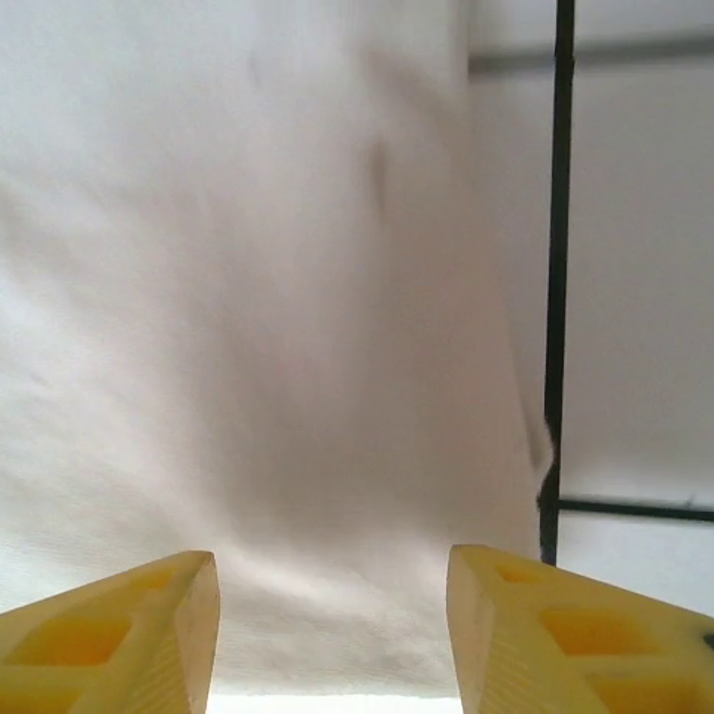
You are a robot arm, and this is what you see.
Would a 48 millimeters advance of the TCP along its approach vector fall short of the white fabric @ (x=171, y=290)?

yes

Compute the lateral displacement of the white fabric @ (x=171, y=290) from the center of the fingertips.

left 38 millimeters

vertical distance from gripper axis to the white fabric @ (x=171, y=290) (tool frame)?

up 24 millimeters

